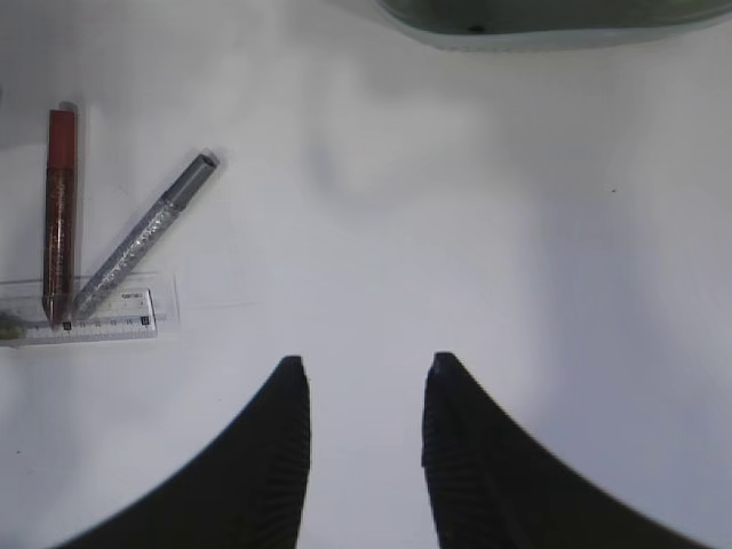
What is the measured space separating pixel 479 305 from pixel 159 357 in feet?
0.637

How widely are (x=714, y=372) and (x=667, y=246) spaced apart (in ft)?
0.230

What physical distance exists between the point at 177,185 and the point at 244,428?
249mm

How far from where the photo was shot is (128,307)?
1.068 ft

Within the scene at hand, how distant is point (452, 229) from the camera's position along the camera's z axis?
30.1cm

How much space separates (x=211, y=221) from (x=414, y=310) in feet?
0.417

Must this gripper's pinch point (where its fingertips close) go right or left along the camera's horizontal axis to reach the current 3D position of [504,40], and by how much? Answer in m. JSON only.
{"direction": "right", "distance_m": 0.064}

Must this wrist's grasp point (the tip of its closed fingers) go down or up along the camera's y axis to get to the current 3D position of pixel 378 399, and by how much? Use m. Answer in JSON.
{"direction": "down", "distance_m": 0.059}

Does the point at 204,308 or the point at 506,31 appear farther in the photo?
the point at 204,308

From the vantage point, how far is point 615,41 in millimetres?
265

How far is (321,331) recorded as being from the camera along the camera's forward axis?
0.322 m

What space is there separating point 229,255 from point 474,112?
0.517 feet

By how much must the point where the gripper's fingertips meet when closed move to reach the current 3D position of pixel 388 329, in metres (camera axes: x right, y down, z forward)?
(0.012, 0.018, 0.195)

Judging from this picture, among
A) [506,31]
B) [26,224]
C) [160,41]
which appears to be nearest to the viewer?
[506,31]

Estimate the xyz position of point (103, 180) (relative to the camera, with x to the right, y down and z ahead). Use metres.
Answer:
(-0.155, -0.043, 0.330)

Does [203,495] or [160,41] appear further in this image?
[160,41]

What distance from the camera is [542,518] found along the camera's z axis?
0.064 m

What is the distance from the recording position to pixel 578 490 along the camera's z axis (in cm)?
7.1

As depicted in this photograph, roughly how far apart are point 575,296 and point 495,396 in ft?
0.229

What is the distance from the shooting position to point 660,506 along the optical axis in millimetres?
305

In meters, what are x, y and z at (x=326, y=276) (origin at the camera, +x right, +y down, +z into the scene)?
(-0.024, 0.013, 0.317)

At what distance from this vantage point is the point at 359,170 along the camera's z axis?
30.5 centimetres

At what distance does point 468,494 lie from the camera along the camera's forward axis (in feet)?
0.271

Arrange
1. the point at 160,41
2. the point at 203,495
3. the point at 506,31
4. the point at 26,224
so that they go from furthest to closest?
1. the point at 26,224
2. the point at 160,41
3. the point at 506,31
4. the point at 203,495

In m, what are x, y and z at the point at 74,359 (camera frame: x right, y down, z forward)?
(-0.183, 0.067, 0.354)

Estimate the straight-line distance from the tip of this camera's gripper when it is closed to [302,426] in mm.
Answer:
21

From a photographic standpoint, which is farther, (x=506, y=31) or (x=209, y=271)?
(x=209, y=271)
